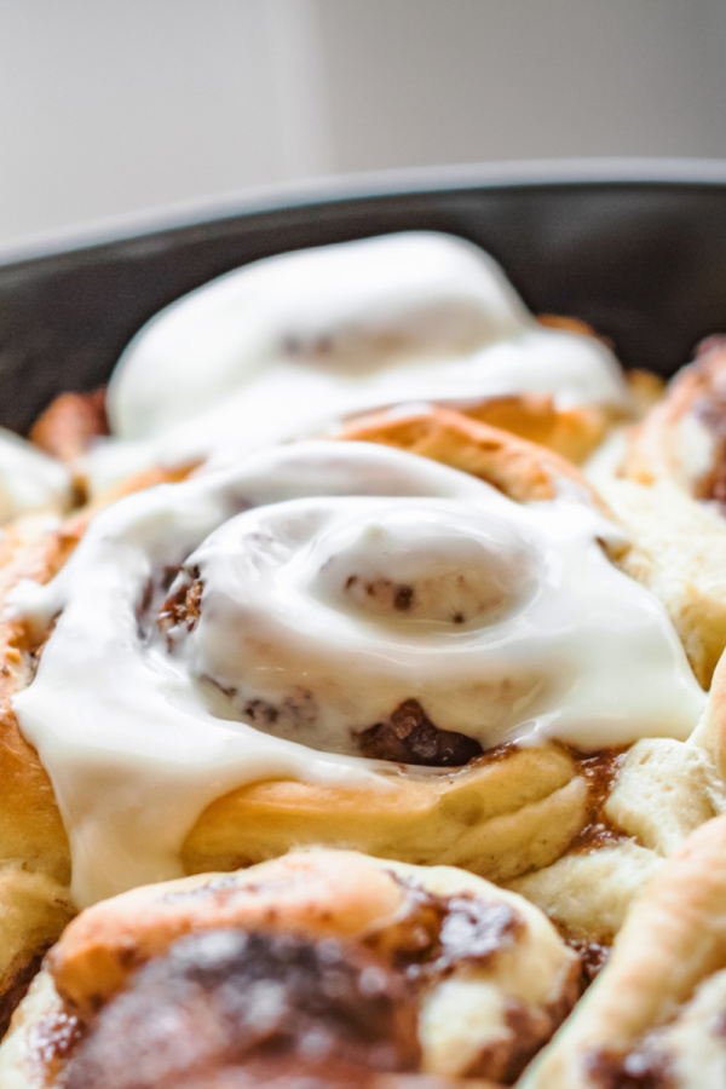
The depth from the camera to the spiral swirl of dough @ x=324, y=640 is 7 inches.
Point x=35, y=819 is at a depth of 7 inches.
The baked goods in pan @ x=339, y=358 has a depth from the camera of 10 inches.
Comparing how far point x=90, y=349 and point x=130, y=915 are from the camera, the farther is point x=90, y=349.
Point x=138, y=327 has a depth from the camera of 11 inches.
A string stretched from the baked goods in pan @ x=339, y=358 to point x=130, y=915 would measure 5 inches.
